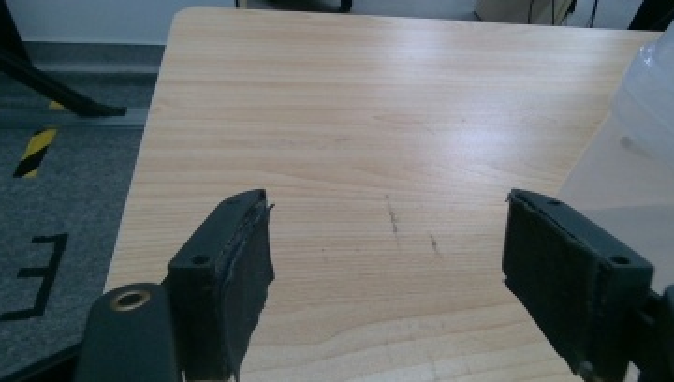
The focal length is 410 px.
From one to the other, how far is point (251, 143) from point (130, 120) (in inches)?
42.48

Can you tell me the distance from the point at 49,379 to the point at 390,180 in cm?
22.2

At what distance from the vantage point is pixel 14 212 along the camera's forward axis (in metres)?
0.94

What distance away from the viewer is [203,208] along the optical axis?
9.15 inches

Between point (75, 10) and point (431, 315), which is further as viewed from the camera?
point (75, 10)

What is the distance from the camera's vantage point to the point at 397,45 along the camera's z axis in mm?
398

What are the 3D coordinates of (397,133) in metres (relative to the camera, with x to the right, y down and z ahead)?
(0.045, -0.042, 0.302)

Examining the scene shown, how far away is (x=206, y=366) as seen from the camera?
7.2cm

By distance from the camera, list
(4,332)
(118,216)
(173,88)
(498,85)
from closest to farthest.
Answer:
1. (173,88)
2. (498,85)
3. (4,332)
4. (118,216)

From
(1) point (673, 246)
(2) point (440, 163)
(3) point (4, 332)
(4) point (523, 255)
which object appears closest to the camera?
(4) point (523, 255)

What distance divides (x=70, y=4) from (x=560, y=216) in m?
1.53

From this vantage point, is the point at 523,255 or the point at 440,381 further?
the point at 440,381

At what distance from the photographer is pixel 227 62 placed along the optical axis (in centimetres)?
34.2

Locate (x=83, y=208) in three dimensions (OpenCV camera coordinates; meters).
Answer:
(-0.595, 0.042, 0.961)

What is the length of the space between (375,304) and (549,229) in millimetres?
132

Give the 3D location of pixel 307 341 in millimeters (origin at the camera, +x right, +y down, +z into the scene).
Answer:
(-13, 69, 186)

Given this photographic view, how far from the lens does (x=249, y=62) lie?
1.134 feet

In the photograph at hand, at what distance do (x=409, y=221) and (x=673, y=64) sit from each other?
14.3 cm

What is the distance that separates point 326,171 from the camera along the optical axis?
0.27 meters

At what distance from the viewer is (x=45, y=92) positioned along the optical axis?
1.09 metres

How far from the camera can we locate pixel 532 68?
399 millimetres

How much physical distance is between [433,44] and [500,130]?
0.454ft

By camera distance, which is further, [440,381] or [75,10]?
[75,10]
